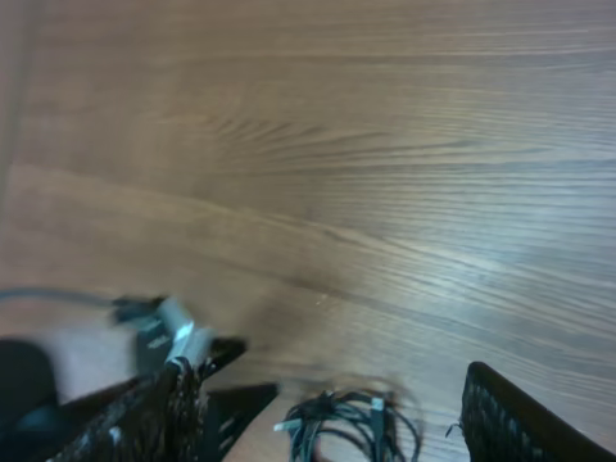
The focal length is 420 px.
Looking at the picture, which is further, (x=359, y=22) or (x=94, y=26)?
(x=94, y=26)

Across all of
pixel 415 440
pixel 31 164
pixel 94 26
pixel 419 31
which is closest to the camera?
pixel 415 440

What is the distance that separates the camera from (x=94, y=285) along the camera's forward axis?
2.284ft

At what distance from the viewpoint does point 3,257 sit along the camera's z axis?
0.82 m

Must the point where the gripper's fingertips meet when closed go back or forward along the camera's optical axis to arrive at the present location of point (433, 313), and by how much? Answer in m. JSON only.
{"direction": "forward", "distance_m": 0.346}

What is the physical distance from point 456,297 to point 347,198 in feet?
0.55

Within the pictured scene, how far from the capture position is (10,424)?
22.7 centimetres

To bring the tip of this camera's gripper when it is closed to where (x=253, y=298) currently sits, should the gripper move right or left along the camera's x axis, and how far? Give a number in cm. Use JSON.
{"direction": "left", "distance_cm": 7.6}

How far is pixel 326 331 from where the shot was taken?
498mm

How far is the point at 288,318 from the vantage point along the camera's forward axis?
1.720 feet

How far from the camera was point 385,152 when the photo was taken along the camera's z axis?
47.9 cm

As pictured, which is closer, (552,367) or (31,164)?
(552,367)

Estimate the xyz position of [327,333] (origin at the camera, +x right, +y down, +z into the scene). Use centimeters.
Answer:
(2.5, 12.2, 49.7)

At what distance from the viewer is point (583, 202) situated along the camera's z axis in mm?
382

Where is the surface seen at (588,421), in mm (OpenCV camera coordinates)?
(261, 178, 368)

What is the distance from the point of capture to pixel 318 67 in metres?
0.53

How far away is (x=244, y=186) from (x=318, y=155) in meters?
0.12

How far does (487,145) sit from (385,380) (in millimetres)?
279

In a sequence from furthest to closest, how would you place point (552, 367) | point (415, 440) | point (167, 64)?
1. point (167, 64)
2. point (415, 440)
3. point (552, 367)

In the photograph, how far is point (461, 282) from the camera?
42.9 cm

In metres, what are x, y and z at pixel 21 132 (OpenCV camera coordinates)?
(-0.542, -0.187, 0.824)

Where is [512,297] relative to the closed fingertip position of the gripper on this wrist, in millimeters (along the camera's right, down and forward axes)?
(200, 32, 311)

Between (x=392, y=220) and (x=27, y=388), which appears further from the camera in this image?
(x=392, y=220)

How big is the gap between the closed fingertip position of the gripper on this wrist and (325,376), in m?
0.42

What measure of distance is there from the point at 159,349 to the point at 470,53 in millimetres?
421

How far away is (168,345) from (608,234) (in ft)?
1.29

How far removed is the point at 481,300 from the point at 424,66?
26.9cm
